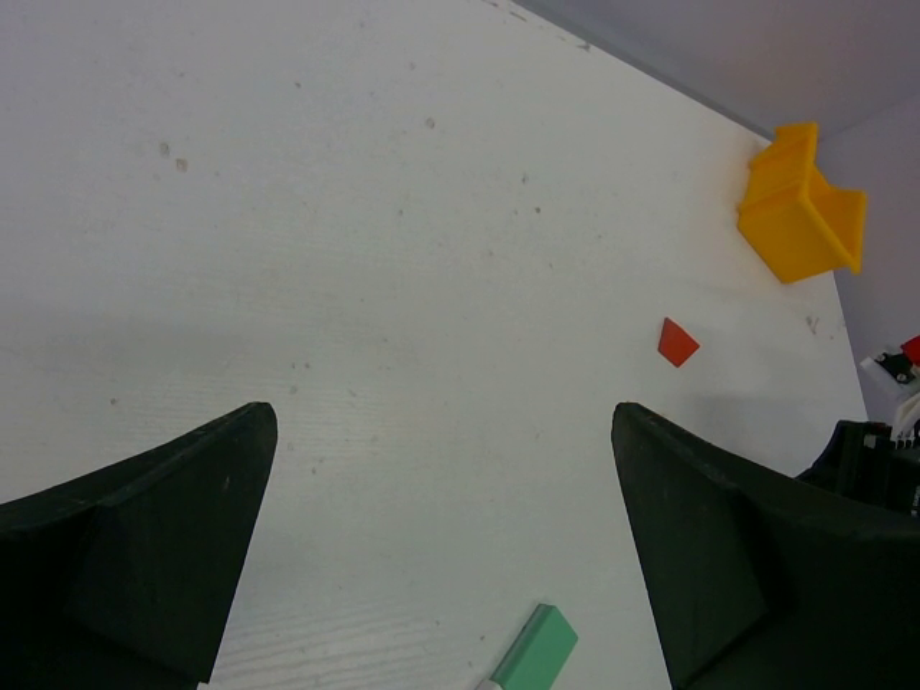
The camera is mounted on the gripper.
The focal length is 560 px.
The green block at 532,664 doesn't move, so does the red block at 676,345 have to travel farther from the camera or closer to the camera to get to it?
Closer
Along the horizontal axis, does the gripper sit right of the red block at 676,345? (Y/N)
N
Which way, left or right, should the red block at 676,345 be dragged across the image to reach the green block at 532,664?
Left
